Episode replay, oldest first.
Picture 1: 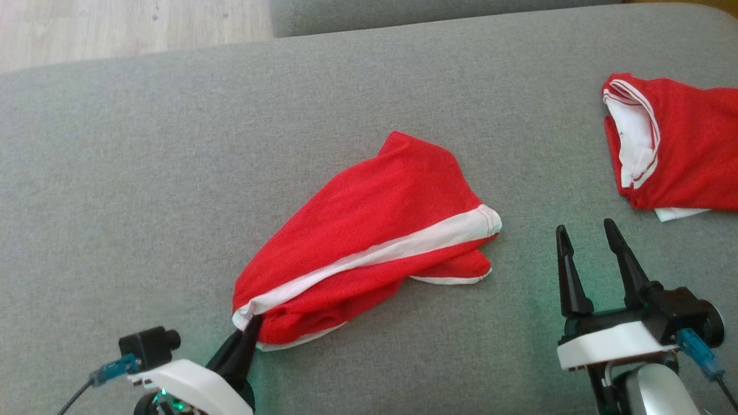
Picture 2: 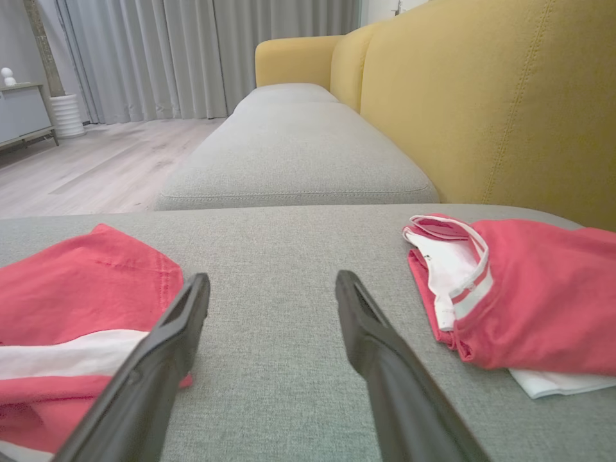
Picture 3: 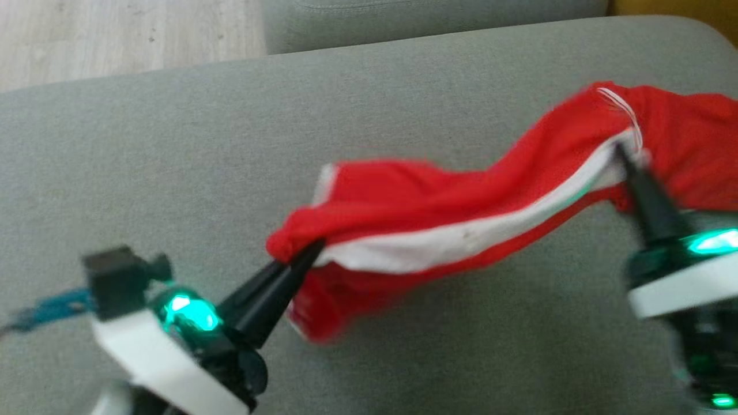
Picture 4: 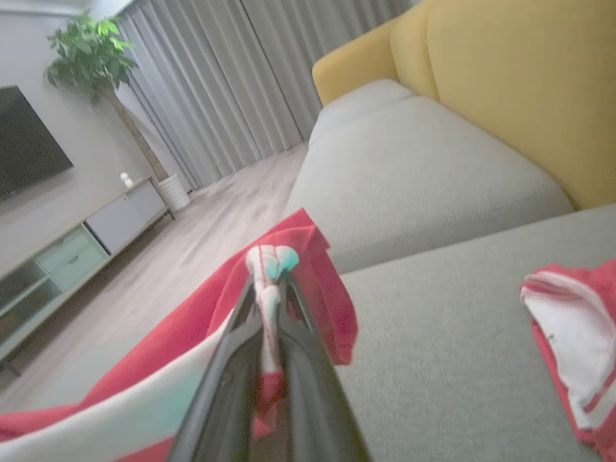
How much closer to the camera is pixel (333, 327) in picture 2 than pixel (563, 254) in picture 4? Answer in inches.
5.4 in.
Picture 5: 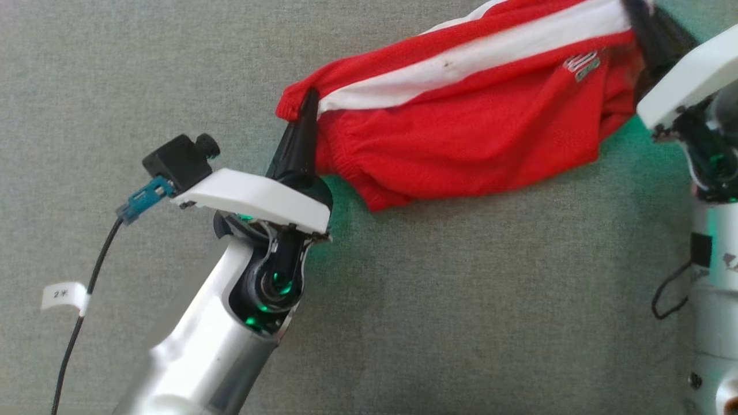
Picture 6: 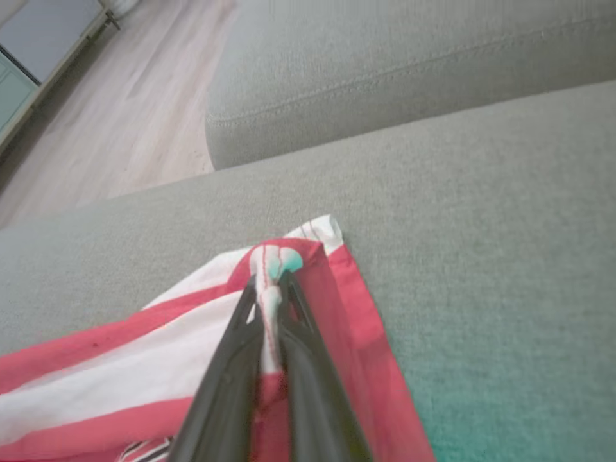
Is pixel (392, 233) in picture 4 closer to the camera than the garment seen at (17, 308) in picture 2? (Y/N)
N.
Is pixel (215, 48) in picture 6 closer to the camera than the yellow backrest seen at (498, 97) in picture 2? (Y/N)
N.
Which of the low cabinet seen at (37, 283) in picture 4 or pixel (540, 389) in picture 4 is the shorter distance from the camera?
Pixel (540, 389) in picture 4.
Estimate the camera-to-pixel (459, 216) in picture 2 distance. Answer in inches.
16.0 in.
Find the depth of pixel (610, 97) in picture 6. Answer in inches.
6.4 in.
